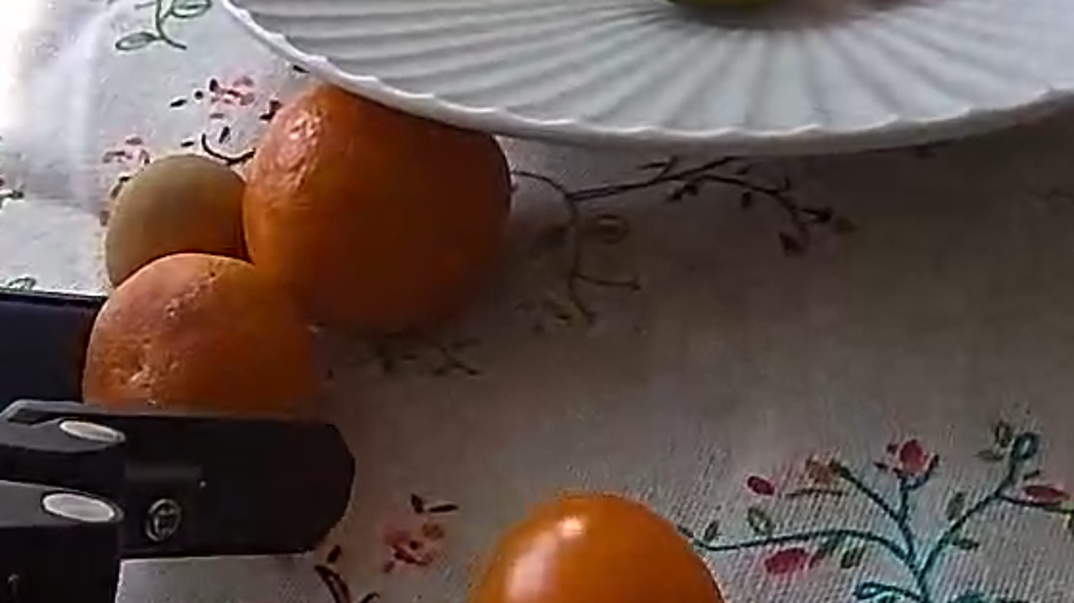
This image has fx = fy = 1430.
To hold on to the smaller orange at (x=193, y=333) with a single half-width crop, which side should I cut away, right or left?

Right.

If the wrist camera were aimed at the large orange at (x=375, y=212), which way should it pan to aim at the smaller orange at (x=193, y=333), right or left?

Left.

